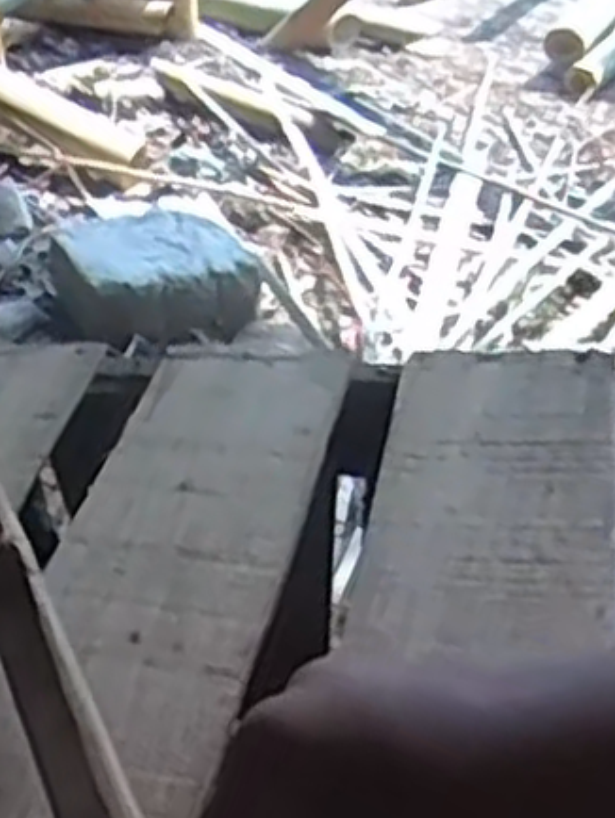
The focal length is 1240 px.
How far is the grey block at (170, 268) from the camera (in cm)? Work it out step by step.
Endpoints: (52, 290), (267, 268)
Real size: about 25.0 cm
Size in pixels = sqrt((267 - 52)^2 + (290 - 268)^2) = 216 px
Distance from the camera = focal length * real size / size in pixels = 1240 * 25.0 / 216 = 143.5 cm
